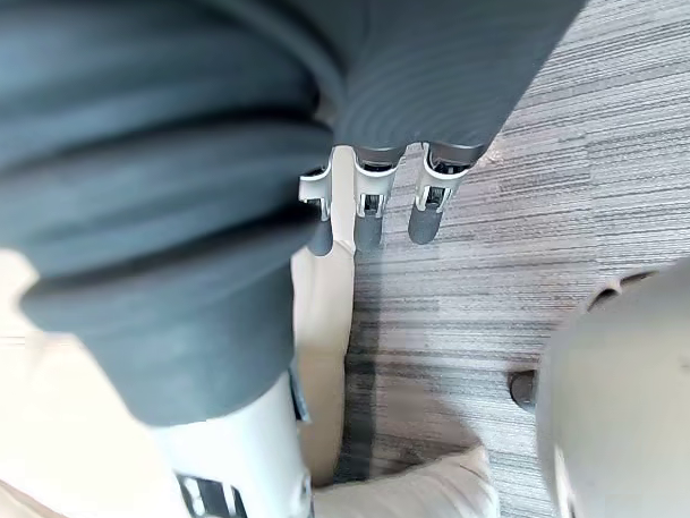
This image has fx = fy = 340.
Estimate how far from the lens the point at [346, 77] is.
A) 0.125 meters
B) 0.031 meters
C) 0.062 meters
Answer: C) 0.062 meters
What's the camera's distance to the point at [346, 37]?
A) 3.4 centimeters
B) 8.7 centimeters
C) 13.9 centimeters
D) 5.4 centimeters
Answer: D) 5.4 centimeters
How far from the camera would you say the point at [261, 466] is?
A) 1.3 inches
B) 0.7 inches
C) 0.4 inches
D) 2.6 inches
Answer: D) 2.6 inches
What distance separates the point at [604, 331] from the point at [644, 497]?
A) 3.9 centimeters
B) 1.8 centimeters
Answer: A) 3.9 centimeters
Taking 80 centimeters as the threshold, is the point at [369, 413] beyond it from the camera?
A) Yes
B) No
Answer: B) No
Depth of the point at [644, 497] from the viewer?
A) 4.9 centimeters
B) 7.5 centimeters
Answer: B) 7.5 centimeters
